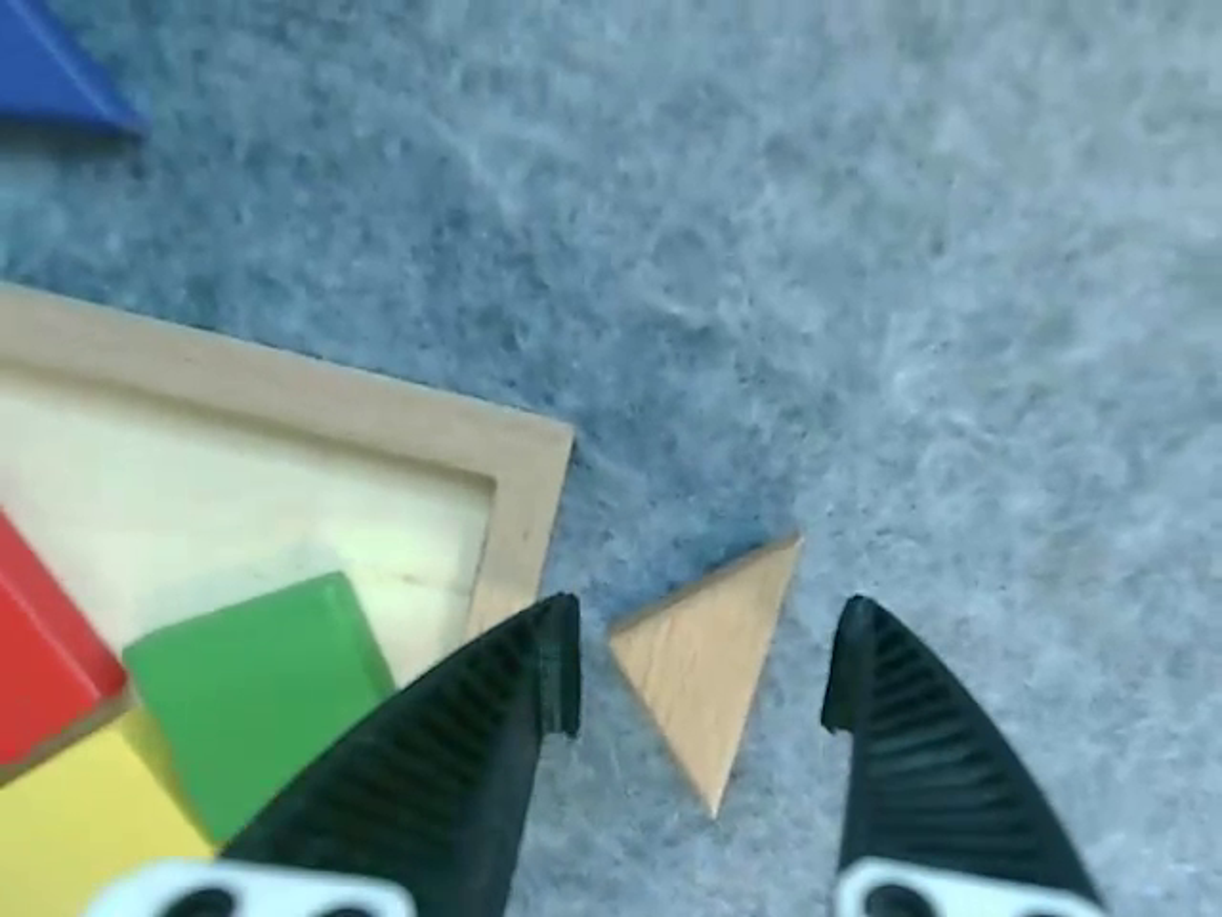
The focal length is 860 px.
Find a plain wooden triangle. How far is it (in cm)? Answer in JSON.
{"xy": [707, 660], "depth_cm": 13.2}
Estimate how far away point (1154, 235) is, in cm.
12.7
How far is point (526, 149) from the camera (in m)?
0.13
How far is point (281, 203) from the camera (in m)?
0.13
